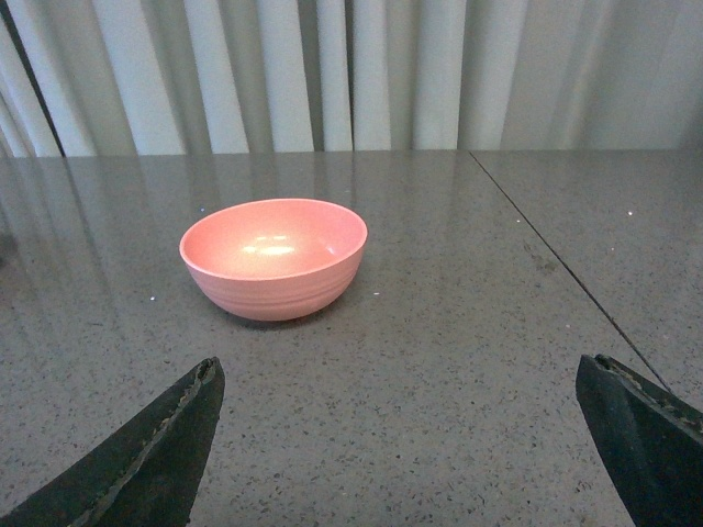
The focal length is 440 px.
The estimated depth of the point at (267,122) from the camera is 74cm.
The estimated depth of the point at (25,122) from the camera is 70cm.
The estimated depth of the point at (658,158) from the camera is 67cm.
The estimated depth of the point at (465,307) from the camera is 34cm.
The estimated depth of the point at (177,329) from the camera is 32cm.
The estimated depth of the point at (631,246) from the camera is 42cm.
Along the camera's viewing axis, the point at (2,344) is 30cm out.
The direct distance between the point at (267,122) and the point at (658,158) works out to 63cm.
